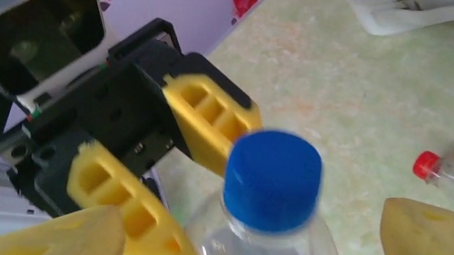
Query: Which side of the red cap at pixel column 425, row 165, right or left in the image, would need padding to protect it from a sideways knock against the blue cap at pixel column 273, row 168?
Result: Left.
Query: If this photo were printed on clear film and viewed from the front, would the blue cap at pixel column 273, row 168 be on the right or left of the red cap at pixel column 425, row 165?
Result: Left.
